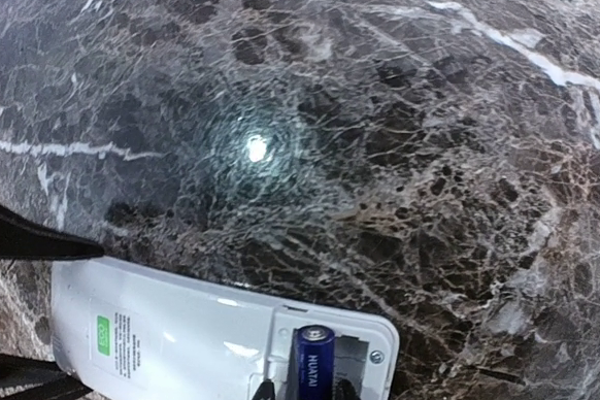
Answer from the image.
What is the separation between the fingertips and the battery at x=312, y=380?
roughly 13 millimeters
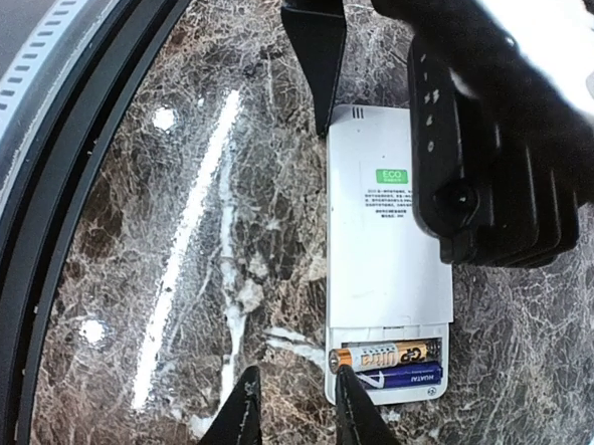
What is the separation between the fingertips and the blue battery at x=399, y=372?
roughly 57 millimeters
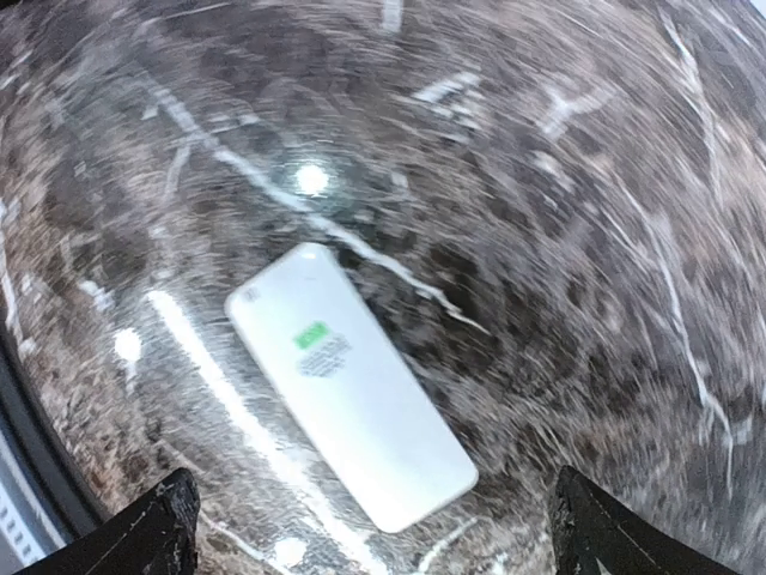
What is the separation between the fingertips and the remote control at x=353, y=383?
roughly 85 millimeters
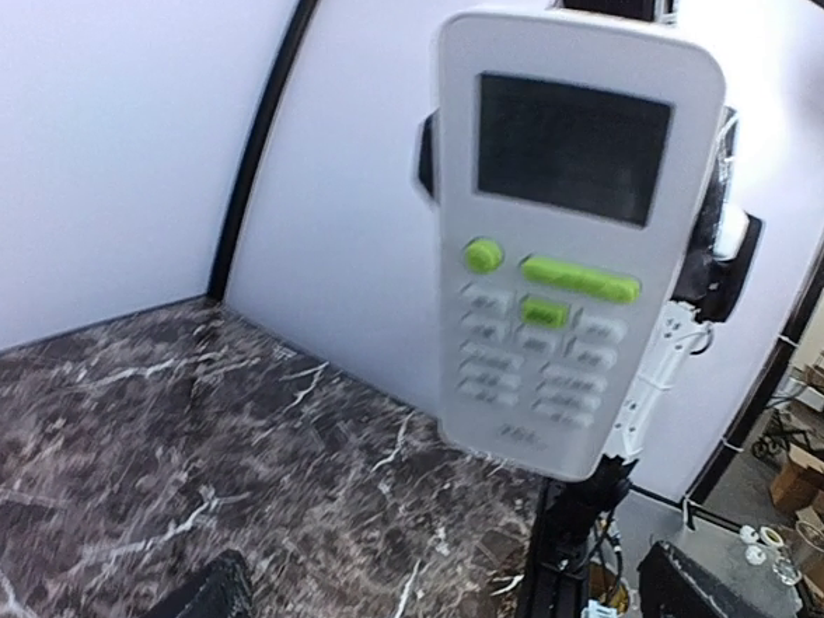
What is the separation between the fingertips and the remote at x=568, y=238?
roughly 76 millimeters
